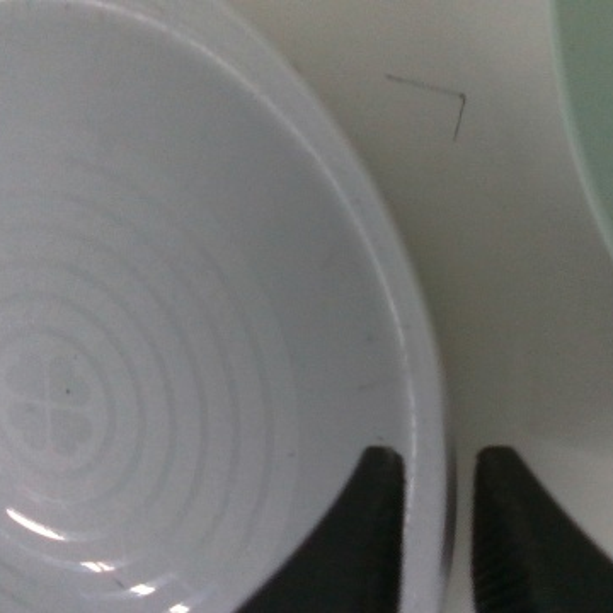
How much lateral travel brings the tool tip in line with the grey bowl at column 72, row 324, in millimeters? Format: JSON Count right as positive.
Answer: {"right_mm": -68}
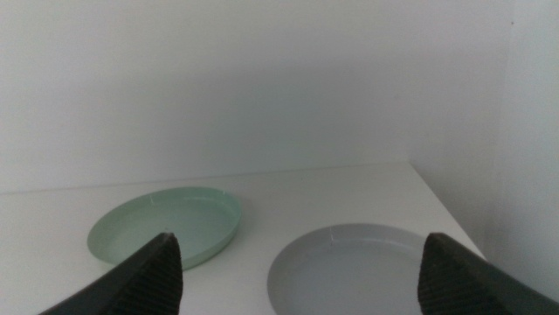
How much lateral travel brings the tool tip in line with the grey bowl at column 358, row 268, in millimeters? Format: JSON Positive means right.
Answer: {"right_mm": 78}
